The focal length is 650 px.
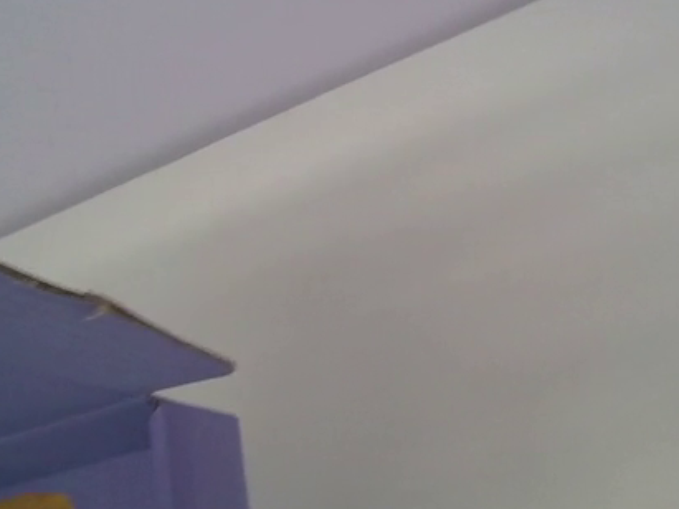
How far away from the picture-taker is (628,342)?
309mm

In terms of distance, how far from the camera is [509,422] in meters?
0.31

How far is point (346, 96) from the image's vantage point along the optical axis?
0.55 m

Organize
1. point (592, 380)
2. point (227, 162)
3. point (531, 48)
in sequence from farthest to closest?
point (227, 162) > point (531, 48) > point (592, 380)

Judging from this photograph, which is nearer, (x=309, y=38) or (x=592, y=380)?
(x=592, y=380)

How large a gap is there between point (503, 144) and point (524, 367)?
0.17 metres

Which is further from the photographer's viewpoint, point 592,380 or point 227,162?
point 227,162

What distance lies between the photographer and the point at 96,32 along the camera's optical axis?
51.1 centimetres

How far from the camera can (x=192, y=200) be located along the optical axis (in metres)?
0.55

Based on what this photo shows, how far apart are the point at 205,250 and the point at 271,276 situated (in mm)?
77

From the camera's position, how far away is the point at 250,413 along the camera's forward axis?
388 millimetres

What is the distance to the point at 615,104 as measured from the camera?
0.41m

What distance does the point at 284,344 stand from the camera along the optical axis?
41.1 cm

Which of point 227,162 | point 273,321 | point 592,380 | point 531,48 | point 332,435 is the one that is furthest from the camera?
point 227,162

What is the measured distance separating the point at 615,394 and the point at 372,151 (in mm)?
263

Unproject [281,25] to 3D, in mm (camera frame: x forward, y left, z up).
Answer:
(524, 44, 179)

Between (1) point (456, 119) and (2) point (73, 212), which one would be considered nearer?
(1) point (456, 119)

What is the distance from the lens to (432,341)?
36.2 cm

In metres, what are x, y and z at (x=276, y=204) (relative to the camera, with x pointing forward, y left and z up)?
(0.501, 0.047, 0.038)

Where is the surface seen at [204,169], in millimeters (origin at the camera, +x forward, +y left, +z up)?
(574, 115, 73)

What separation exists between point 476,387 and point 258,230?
224mm

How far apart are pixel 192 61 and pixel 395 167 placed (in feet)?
0.64

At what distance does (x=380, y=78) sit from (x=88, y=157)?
0.880 ft
